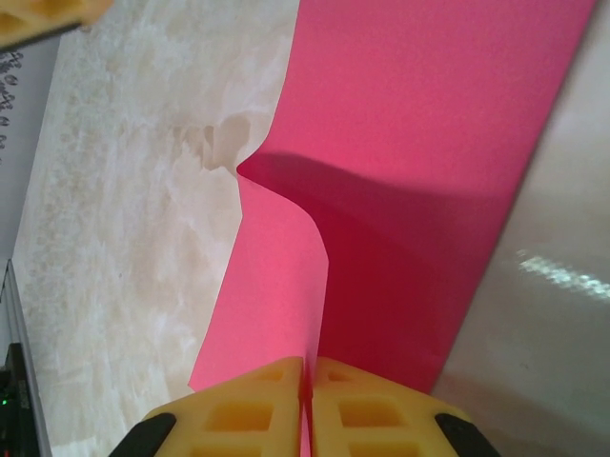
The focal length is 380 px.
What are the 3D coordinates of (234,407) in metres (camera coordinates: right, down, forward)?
(-0.013, 0.033, 0.070)

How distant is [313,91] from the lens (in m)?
0.123

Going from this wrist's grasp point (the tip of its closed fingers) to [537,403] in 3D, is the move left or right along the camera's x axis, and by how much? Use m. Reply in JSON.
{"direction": "right", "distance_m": 0.045}

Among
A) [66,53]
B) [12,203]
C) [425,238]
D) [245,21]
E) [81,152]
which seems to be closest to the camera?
[425,238]

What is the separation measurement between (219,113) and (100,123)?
7.35 inches

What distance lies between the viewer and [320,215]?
113 mm

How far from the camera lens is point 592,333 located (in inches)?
2.69

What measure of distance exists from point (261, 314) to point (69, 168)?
0.331 meters

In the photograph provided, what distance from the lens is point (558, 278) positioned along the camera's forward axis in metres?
0.073

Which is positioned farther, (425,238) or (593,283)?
(425,238)

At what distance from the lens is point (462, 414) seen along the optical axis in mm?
63

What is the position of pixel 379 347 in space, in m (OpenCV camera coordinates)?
(0.019, 0.029, 0.095)

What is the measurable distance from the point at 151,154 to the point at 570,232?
212mm

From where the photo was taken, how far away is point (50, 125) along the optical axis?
454 millimetres

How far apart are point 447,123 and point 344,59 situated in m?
0.043

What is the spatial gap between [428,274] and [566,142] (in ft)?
0.130

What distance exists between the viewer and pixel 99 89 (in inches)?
12.52

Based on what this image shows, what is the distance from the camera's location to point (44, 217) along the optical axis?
421mm

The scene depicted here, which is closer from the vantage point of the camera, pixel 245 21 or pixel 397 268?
pixel 397 268

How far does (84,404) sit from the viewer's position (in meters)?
0.256

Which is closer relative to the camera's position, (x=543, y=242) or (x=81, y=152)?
(x=543, y=242)

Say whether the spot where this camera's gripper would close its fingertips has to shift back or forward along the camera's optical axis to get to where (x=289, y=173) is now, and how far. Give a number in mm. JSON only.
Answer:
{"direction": "forward", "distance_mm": 31}

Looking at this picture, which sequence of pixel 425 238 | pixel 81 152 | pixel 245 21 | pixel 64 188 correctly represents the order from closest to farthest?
pixel 425 238 < pixel 245 21 < pixel 81 152 < pixel 64 188

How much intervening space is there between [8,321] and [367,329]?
23.31 inches

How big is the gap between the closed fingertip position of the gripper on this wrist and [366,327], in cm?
1.9

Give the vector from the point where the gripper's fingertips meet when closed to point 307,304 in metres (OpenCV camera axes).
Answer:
(0.000, -0.014, 0.018)

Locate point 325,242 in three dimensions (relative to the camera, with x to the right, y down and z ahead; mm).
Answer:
(6, 3, 110)
